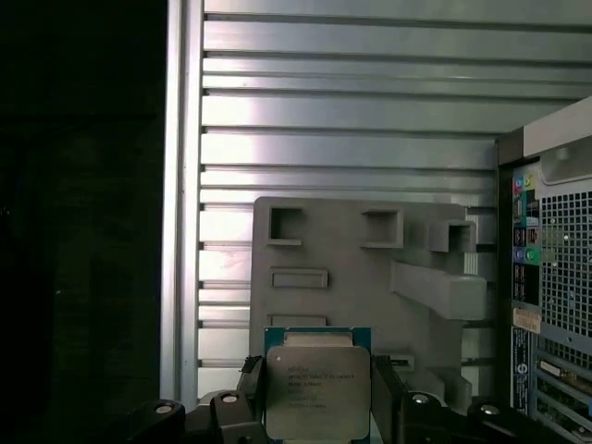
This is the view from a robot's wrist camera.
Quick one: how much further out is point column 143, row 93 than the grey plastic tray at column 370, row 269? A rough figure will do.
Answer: 817 millimeters
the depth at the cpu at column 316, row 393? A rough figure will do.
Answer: 149 millimeters
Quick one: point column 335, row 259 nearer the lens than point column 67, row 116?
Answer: yes
